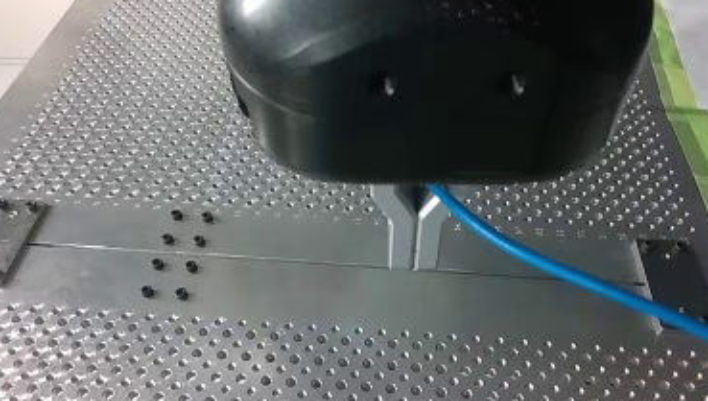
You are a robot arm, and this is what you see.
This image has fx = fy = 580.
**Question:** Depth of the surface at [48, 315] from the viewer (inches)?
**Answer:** It's about 19.8in away.

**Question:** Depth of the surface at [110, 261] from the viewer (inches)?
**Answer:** It's about 21.3in away.

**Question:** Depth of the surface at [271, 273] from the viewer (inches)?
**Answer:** It's about 21.0in away.

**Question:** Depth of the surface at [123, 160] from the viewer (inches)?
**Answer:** It's about 25.0in away.

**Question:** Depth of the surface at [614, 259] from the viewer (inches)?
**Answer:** It's about 21.3in away.

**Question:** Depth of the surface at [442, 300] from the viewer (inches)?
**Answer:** It's about 20.2in away.

